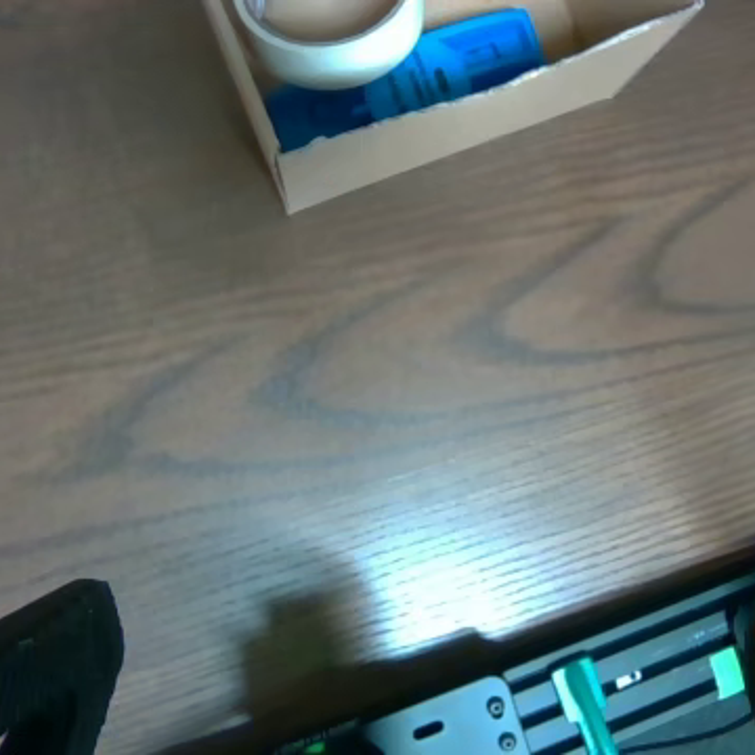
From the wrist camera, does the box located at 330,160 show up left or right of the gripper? left
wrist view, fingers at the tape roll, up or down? up
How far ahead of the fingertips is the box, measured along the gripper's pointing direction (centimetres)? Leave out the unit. 22.3
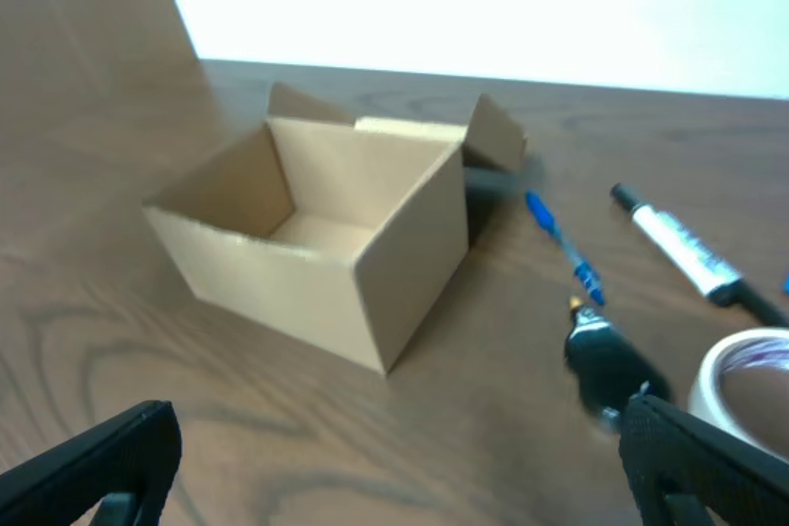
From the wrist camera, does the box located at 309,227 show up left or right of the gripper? left
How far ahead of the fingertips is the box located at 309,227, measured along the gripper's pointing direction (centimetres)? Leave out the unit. 35.3
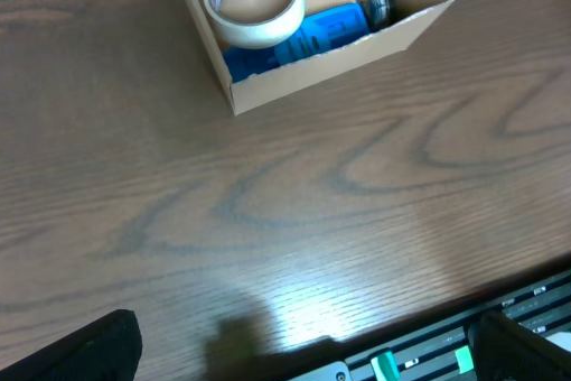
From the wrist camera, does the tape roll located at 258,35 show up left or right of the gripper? left
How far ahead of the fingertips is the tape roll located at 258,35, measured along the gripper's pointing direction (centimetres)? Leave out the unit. 27.6
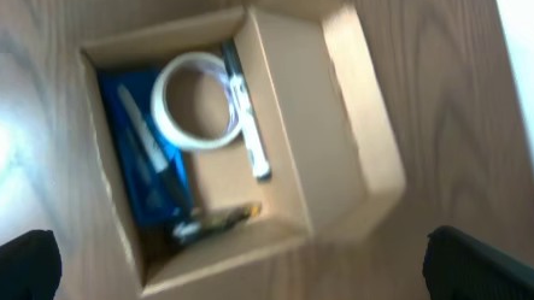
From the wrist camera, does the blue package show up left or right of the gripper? left
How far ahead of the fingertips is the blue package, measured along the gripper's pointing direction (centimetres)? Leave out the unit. 21.7
